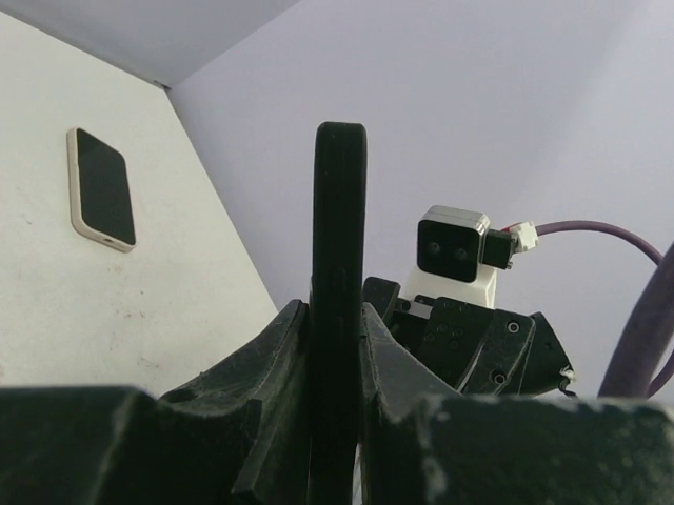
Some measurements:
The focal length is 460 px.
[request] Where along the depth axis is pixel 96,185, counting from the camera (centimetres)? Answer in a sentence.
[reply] Pixel 96,185 is at a depth of 50.9cm.
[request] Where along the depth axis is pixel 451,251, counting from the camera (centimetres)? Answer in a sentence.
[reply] Pixel 451,251 is at a depth of 29.2cm.
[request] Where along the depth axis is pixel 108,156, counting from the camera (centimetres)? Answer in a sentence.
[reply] Pixel 108,156 is at a depth of 55.8cm.
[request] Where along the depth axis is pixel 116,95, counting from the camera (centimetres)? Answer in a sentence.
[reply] Pixel 116,95 is at a depth of 67.0cm.
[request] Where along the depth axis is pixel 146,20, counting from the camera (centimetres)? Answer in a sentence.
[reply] Pixel 146,20 is at a depth of 69.4cm.
